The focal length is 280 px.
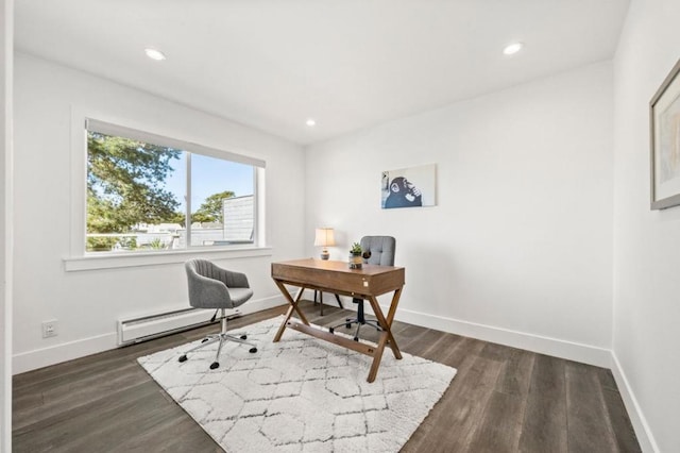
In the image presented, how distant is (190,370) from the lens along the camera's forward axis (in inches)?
88.8

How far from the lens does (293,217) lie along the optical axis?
4.55 metres

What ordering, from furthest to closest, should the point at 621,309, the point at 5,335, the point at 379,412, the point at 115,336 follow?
the point at 115,336 > the point at 621,309 > the point at 379,412 > the point at 5,335

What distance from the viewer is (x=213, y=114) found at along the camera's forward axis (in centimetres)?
349

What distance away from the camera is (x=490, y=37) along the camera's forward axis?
6.87ft

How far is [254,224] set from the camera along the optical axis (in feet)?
13.6

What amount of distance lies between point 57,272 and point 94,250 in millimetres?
330

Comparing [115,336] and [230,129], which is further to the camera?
[230,129]

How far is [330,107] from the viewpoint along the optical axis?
3318mm

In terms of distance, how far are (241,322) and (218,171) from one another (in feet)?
6.43

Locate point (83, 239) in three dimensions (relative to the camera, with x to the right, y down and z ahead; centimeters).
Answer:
(-235, 12, 258)

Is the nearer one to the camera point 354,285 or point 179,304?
point 354,285

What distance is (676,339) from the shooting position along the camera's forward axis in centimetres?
117

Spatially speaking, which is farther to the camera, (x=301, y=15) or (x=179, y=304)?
(x=179, y=304)

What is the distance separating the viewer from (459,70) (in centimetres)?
252

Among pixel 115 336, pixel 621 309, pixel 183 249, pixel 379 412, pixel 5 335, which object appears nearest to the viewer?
pixel 5 335

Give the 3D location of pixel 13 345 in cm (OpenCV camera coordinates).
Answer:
(-261, 95, 224)

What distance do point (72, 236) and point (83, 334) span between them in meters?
0.89

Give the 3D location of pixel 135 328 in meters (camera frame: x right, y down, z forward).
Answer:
(-2.02, 1.00, 2.77)

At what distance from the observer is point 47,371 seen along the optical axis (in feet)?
7.49

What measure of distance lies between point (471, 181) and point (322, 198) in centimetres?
221

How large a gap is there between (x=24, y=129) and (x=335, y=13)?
2.65 meters

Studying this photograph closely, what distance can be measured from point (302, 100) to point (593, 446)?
354cm
